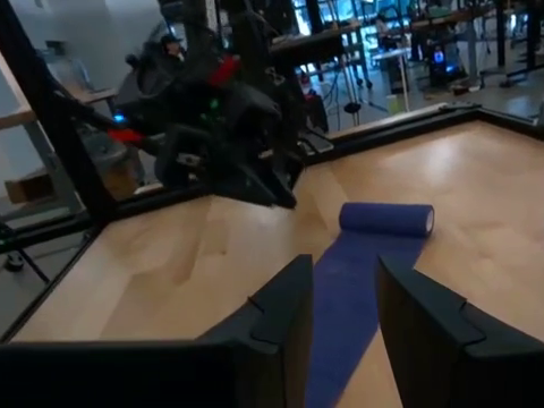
Which object lies further away from the lens, the spot at pixel (175, 203) or the strip seen at (346, 296)? Answer: the spot at pixel (175, 203)
camera to the spot at pixel (65, 99) distance pls Answer: 63.0 cm
Compute the depth of the spot at pixel (264, 312) in camera coordinates. Answer: 6.8 cm
Given the spot at pixel (425, 98) and the spot at pixel (482, 285), return the one closer to the camera. Answer: the spot at pixel (482, 285)
Of the two, the spot at pixel (290, 251) and the spot at pixel (433, 257), which is closest to the camera? Answer: the spot at pixel (433, 257)
